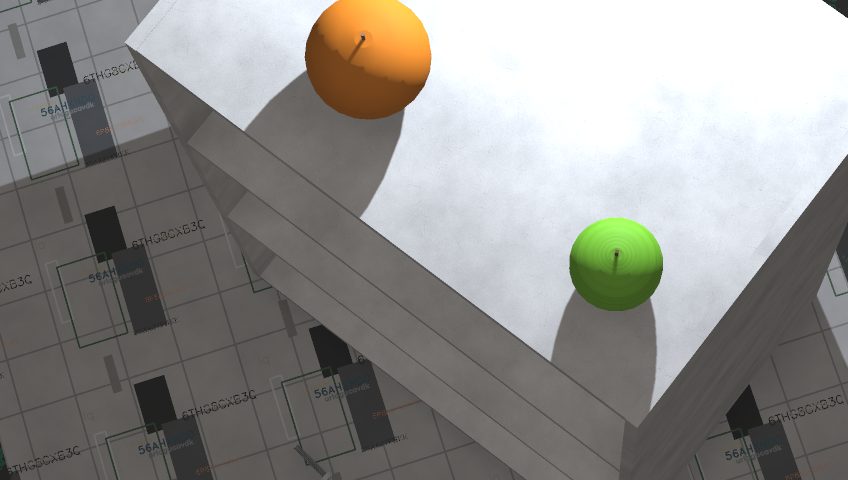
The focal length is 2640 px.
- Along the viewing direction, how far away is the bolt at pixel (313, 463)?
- 2.45 meters
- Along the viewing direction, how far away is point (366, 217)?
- 1.76 meters
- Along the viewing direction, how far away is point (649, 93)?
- 1.77 meters
